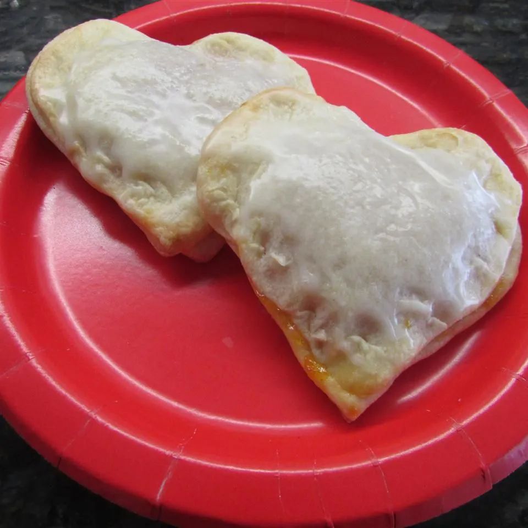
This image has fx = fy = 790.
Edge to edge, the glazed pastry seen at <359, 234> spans 9.7 cm.
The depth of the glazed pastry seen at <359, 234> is 22.7 cm.
